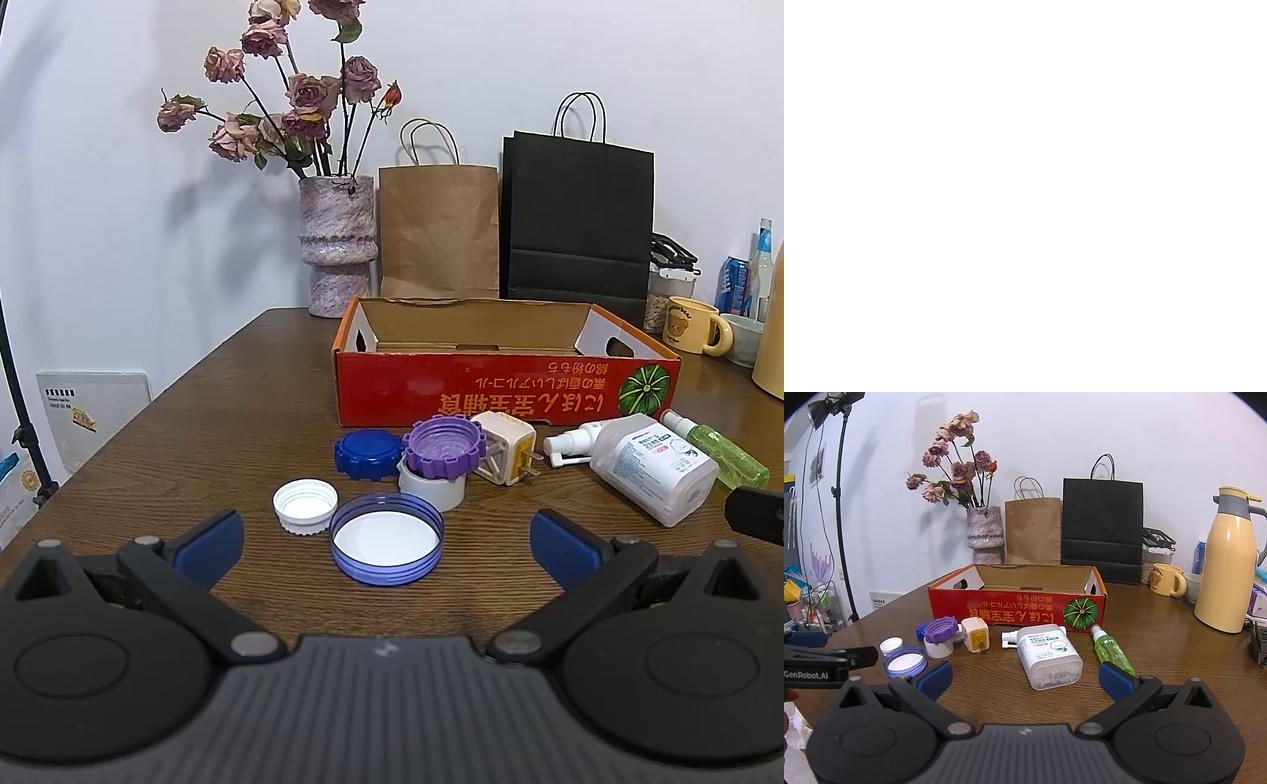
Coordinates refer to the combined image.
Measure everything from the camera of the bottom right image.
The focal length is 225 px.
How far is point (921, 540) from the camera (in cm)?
97.1
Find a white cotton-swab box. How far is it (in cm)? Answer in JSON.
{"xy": [1050, 659], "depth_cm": 25.3}
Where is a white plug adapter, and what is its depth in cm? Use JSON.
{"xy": [976, 639], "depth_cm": 33.1}
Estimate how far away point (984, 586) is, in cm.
63.9
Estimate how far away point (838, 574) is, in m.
1.28
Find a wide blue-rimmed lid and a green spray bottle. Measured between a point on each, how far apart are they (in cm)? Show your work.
Wide blue-rimmed lid: at (904, 662), depth ≈ 30.4 cm
Green spray bottle: at (1111, 652), depth ≈ 28.1 cm
Gap across the image ≈ 30.2 cm
Depth gap = 30.4 - 28.1 = 2.3 cm
Distance = √(gap across the image² + depth gap²) = √(30.2² + 2.3²) = 30.3 cm
